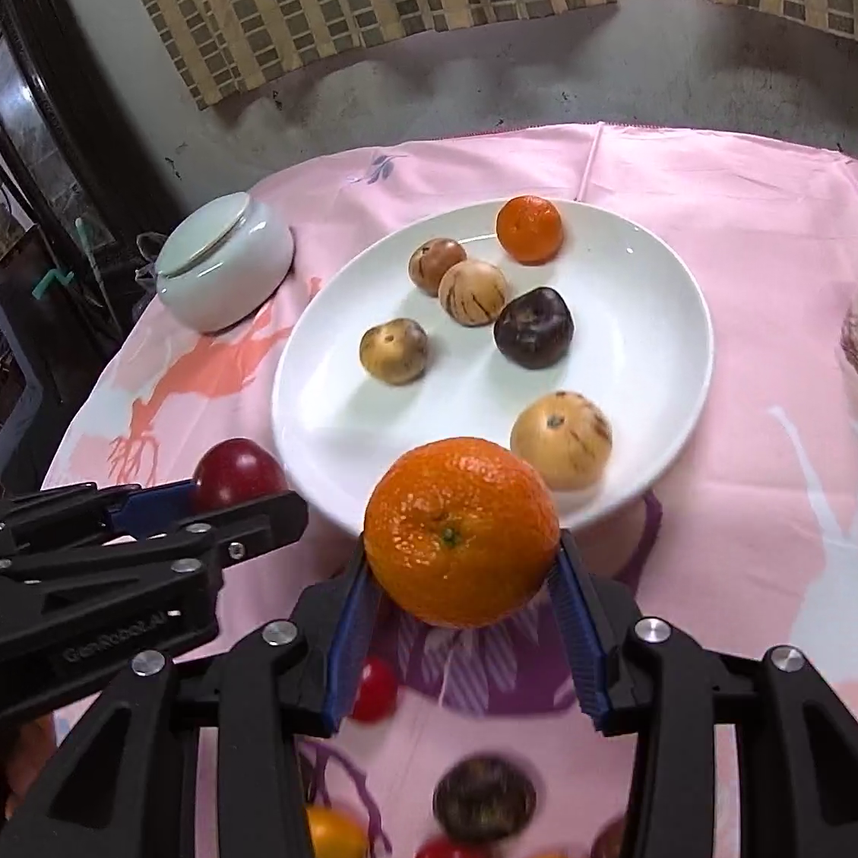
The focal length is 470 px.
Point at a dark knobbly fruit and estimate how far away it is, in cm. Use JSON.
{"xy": [535, 327], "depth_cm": 24.6}
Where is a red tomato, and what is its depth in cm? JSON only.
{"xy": [379, 685], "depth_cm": 17.8}
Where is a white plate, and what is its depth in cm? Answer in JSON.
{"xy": [641, 355], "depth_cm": 24.5}
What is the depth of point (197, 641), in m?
0.082
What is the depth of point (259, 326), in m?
0.356
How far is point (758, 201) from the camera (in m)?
0.279
